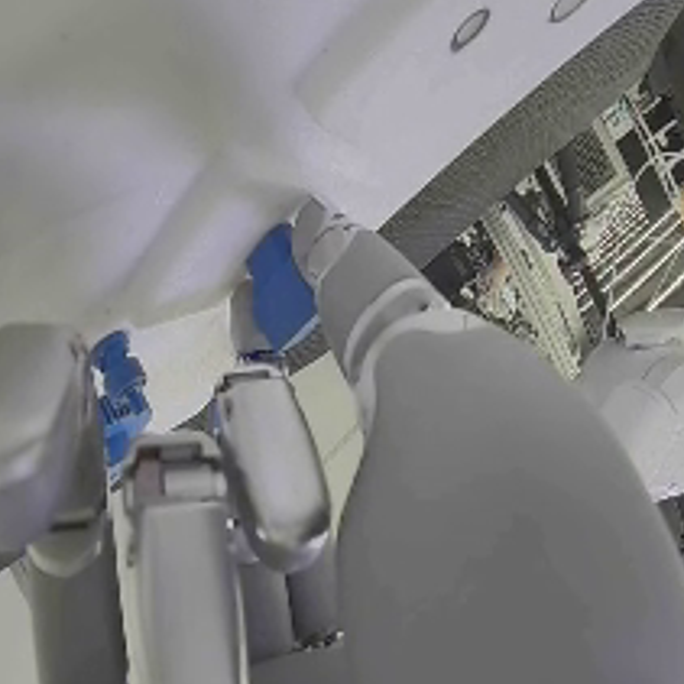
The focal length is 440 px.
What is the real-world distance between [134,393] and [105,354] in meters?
0.014

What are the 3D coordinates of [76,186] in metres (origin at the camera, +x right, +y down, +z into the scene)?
(-0.050, -0.024, 0.073)

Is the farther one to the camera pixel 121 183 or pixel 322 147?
pixel 322 147

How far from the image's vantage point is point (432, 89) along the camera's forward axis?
0.416 ft

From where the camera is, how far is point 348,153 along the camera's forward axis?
0.134 meters

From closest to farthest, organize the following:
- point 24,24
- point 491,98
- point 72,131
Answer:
point 24,24 → point 72,131 → point 491,98

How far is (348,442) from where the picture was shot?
1303 mm

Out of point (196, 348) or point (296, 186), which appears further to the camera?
point (196, 348)

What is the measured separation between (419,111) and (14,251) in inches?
4.69

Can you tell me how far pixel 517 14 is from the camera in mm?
111

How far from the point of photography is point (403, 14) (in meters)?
0.087

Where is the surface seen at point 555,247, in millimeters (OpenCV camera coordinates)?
(366, -134, 697)

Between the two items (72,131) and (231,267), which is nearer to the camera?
(72,131)

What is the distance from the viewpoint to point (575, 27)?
14.9 centimetres

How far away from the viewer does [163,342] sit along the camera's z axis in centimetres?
16.3

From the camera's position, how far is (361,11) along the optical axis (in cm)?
8.5

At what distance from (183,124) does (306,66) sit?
0.029 meters

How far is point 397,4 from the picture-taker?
0.282ft

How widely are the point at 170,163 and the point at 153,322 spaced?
67 millimetres

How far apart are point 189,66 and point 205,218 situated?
1.75 inches

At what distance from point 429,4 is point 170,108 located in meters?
0.057

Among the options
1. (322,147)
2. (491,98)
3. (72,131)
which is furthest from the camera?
(491,98)

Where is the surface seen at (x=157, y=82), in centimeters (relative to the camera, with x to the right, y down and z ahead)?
(-3.2, -3.6, 6.9)
